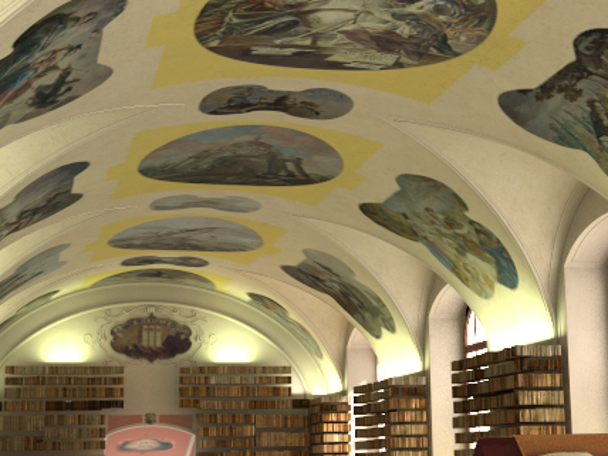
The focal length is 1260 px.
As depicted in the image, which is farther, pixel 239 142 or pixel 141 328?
pixel 141 328

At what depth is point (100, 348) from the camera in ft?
125

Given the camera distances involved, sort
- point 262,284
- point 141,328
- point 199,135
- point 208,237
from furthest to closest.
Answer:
point 141,328 > point 262,284 > point 208,237 > point 199,135

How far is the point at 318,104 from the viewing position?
66.0 feet

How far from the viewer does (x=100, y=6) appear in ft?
45.9

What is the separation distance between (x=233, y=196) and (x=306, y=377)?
13.6 metres

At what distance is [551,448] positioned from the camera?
8320 millimetres

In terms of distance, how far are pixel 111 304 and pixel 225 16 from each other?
2363 centimetres

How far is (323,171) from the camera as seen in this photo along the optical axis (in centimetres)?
2397

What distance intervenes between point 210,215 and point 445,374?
6.76 m

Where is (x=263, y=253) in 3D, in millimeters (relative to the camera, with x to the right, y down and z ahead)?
(-1029, 659, 32352)

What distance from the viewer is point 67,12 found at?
13.6 m

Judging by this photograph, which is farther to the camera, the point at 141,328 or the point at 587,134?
the point at 141,328

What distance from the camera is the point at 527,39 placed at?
632 inches

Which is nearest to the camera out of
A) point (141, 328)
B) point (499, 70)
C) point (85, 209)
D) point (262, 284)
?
point (499, 70)

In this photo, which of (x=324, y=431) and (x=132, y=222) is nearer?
(x=132, y=222)

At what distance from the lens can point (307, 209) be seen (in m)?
27.0

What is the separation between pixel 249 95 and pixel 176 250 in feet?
47.2

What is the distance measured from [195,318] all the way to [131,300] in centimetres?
202

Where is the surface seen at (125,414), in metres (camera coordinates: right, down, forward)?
(-5.34, 5.59, 37.97)

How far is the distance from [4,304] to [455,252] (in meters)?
15.3

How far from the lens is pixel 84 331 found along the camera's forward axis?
38.2 m

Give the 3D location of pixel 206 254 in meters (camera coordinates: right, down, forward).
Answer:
(-2.60, 0.73, 33.95)
